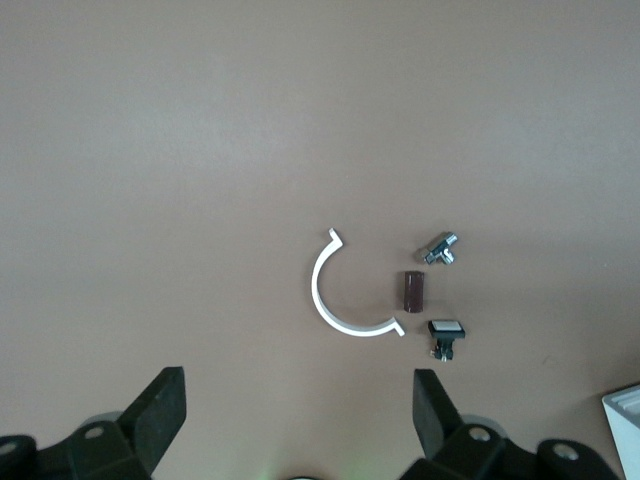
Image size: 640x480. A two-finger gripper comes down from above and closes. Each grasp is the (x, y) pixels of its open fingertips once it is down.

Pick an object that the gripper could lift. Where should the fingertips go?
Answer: [[397, 289], [427, 290]]

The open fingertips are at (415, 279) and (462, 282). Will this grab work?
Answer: No

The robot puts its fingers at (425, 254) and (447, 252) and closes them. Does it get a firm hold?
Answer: No

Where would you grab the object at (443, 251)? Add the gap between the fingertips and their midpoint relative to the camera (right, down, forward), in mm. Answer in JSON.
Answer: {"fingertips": [[430, 237], [454, 264]], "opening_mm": 57, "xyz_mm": [184, 11, 600]}

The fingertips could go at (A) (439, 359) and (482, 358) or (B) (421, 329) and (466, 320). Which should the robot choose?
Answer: B

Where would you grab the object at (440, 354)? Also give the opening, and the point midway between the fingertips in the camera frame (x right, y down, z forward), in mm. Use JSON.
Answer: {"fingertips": [[418, 337], [471, 329]], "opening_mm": 86, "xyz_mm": [195, 143, 618]}

